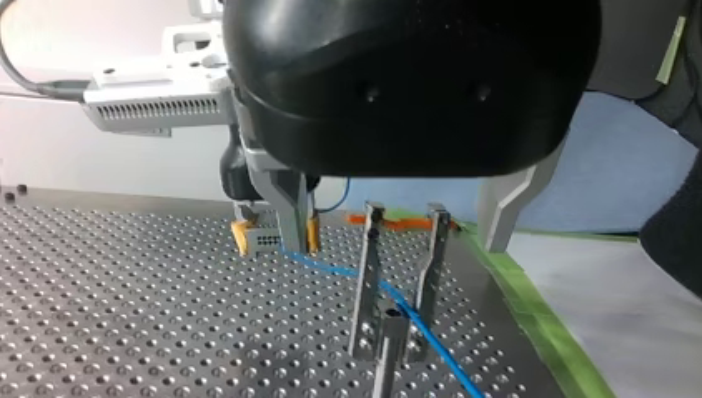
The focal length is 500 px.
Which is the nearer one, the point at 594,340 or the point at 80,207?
the point at 594,340

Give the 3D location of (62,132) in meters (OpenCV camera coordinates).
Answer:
(-0.411, -0.094, 0.730)

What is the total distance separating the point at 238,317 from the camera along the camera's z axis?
40.2 cm

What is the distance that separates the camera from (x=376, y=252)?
185 mm

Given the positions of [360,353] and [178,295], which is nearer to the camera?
[360,353]

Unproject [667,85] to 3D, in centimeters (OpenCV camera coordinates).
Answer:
(63.4, -22.6, 101.5)

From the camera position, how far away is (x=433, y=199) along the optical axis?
0.694 metres

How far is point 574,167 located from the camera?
840mm

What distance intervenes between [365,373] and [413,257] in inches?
8.34

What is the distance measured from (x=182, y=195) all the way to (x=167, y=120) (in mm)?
479

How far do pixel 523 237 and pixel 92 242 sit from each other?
506mm

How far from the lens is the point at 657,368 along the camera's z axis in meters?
0.408

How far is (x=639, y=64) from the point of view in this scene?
106.6 centimetres

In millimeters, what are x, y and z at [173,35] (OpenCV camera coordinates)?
(-103, -95, 300)

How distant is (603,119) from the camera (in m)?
1.005

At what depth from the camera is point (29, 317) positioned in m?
0.375

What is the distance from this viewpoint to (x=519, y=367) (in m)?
0.380

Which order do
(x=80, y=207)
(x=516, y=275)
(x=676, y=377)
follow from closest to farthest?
(x=676, y=377) < (x=516, y=275) < (x=80, y=207)

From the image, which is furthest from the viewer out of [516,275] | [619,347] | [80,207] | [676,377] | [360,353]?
[80,207]

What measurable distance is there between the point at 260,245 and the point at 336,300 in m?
0.097

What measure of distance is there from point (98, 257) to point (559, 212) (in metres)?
0.610

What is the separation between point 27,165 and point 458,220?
0.626 meters

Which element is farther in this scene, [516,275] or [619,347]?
[516,275]
